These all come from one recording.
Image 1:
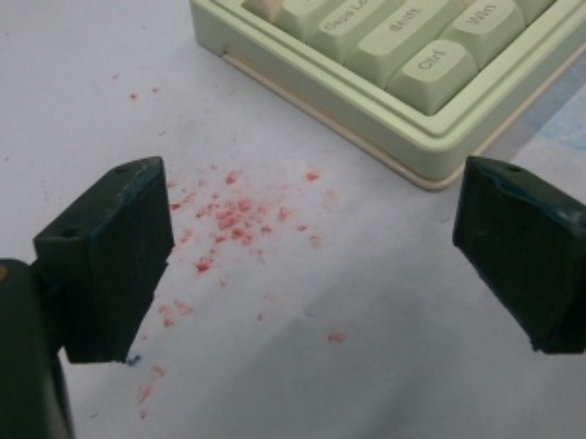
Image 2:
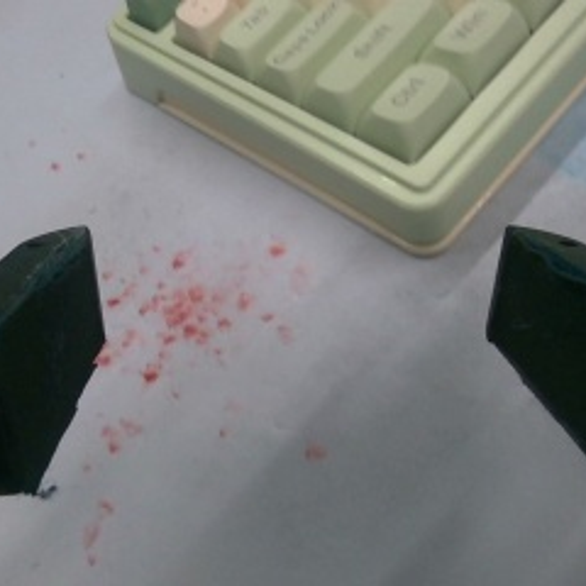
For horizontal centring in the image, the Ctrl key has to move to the left.
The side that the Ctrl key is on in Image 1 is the right.
